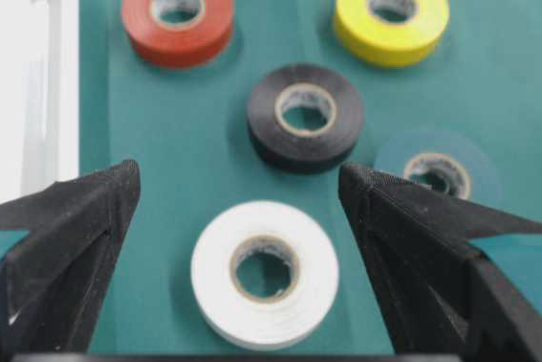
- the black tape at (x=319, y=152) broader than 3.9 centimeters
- Yes.
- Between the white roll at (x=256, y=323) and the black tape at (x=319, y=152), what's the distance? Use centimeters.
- roughly 10.5 centimeters
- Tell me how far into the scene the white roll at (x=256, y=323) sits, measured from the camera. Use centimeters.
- Close to 30.2 centimeters.
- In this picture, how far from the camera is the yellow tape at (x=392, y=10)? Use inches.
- Roughly 16.9 inches.
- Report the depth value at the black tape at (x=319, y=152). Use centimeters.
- Around 35.1 centimeters.
